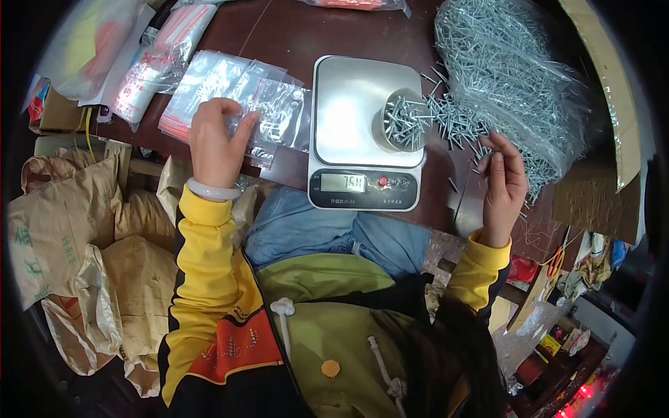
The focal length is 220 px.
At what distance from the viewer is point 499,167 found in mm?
196

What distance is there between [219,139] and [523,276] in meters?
1.091

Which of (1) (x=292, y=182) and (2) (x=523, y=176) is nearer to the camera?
(2) (x=523, y=176)

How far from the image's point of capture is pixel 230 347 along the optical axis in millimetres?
157

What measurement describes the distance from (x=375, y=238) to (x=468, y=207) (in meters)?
0.173

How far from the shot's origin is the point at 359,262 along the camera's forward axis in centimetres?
33.0

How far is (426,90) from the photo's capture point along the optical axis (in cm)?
27.1

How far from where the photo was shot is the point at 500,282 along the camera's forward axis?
0.749ft

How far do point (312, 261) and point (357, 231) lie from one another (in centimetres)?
11.8

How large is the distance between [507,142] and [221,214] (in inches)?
13.52

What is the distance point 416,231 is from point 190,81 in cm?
44.8

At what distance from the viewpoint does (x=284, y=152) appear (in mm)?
274

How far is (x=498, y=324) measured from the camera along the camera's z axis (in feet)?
3.974

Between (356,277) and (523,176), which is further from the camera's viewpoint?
(356,277)

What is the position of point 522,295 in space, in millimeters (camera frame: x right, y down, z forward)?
(698, 327, 512)

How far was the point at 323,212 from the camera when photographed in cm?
33.6

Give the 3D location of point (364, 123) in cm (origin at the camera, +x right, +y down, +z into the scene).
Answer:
(3.5, -10.0, 24.1)

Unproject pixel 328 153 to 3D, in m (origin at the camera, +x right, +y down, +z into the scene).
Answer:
(-0.007, -0.064, 0.245)

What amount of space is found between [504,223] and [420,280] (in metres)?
0.215

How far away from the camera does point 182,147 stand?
0.261 m
